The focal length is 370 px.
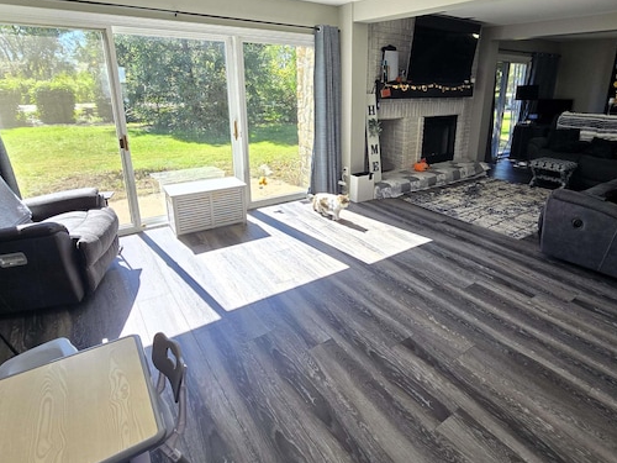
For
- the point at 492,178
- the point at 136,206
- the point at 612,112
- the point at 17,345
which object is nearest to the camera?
the point at 17,345

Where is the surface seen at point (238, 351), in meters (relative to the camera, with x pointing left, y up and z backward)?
(0.40, -0.70, -2.23)

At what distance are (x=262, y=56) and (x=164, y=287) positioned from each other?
282cm

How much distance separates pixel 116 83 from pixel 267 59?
5.35ft

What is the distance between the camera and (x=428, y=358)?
209 cm

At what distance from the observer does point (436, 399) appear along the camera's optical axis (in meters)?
1.82

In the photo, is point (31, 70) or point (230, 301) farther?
point (31, 70)

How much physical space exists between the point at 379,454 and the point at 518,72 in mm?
8265

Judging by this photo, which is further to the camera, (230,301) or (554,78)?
(554,78)

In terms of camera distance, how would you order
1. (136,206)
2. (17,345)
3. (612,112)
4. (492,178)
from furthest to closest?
(612,112) → (492,178) → (136,206) → (17,345)

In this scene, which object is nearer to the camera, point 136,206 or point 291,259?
point 291,259

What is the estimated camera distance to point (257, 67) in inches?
169

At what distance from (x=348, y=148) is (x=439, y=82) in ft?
6.26

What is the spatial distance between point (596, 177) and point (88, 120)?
6.15 meters

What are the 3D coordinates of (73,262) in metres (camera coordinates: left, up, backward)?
(1.57, -0.21, -2.63)

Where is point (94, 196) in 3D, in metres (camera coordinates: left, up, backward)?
(1.79, 0.29, -3.28)

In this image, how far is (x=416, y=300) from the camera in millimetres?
2664

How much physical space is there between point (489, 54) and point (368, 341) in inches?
228

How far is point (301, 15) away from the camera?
14.0 ft

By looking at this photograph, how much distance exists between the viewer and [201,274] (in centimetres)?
311

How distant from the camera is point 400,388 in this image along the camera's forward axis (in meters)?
1.90

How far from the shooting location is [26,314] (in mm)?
2665

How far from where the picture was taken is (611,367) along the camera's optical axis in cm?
196
